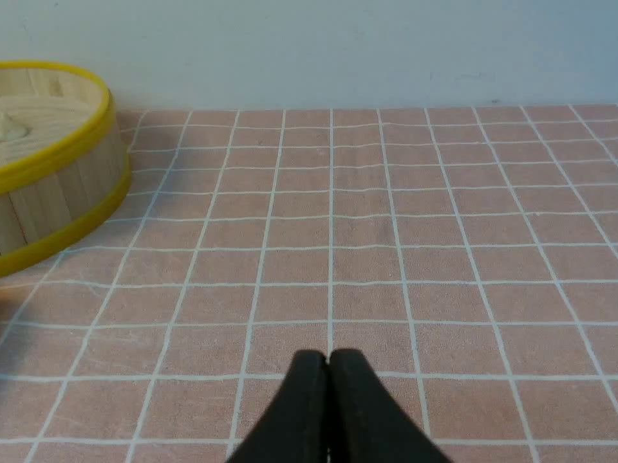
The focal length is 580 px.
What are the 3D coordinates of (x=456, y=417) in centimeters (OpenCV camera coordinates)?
(7.2, 9.1, 28.6)

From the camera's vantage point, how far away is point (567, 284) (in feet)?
1.196

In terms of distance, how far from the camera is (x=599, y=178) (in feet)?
1.541

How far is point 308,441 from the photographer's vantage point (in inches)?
3.18

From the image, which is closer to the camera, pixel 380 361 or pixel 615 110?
pixel 380 361

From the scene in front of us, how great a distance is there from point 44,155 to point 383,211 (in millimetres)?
241

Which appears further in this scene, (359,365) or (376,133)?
(376,133)

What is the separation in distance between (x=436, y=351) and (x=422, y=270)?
0.073 metres

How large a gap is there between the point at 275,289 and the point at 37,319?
0.146 metres

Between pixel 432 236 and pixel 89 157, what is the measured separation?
0.827ft

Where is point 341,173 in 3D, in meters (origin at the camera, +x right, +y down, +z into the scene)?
(0.028, -0.049, 0.496)

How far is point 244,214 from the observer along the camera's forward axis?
44.9cm

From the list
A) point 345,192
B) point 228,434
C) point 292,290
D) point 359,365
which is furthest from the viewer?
point 345,192

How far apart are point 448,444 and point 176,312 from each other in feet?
0.580

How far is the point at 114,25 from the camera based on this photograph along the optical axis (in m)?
0.571

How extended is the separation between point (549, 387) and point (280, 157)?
1.011 ft

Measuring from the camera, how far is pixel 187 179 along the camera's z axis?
0.498 metres

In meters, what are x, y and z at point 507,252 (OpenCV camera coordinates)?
(0.134, 0.014, 0.395)

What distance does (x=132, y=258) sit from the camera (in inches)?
16.03

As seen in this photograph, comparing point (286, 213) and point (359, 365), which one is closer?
point (359, 365)

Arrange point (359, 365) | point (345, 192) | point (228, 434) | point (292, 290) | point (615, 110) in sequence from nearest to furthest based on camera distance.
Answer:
point (359, 365)
point (228, 434)
point (292, 290)
point (345, 192)
point (615, 110)

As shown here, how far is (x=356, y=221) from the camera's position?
434 millimetres

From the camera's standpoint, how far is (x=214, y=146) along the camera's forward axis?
54.6 centimetres
